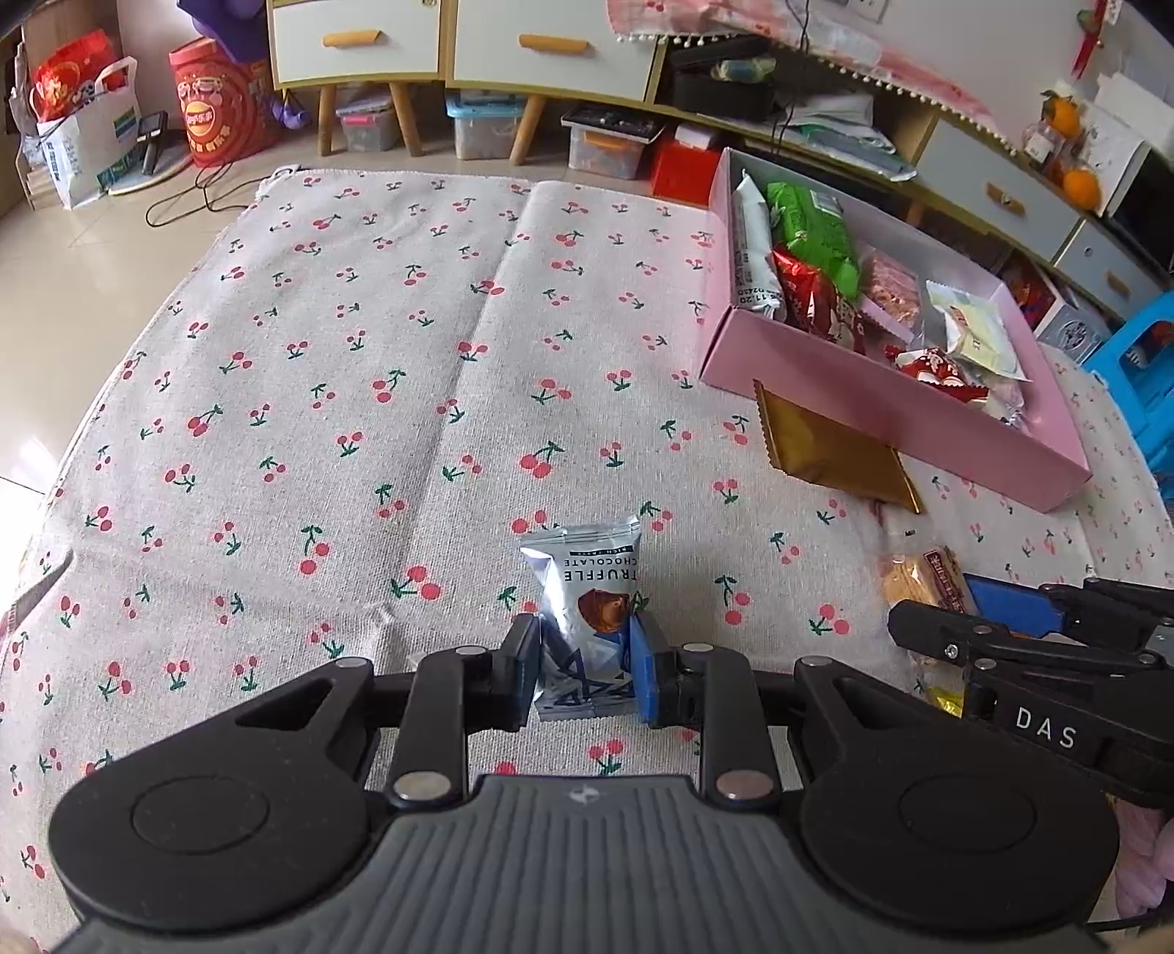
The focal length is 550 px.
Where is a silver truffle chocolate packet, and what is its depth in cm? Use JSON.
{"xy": [585, 568], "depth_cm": 14.6}
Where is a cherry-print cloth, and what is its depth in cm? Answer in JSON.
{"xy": [397, 372], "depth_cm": 22.4}
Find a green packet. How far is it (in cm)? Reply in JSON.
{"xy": [808, 220], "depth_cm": 26.5}
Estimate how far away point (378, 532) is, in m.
0.185
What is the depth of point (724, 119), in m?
0.802
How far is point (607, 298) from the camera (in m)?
0.266
